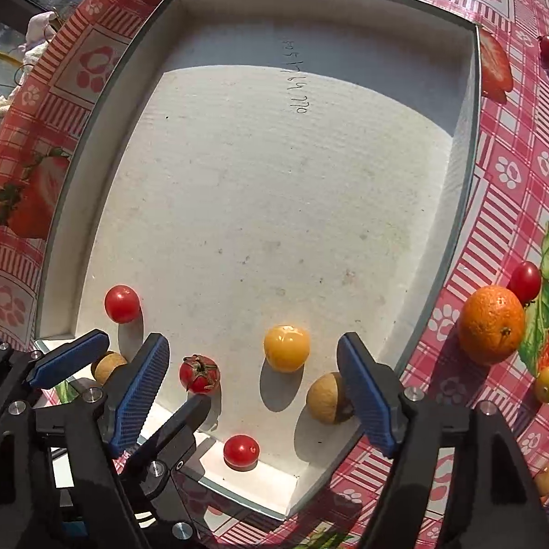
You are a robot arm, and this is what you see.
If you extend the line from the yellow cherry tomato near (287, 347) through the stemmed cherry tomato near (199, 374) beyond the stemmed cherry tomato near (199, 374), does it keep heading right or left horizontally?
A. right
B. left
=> B
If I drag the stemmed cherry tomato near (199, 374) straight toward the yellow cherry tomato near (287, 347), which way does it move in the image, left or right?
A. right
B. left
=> A
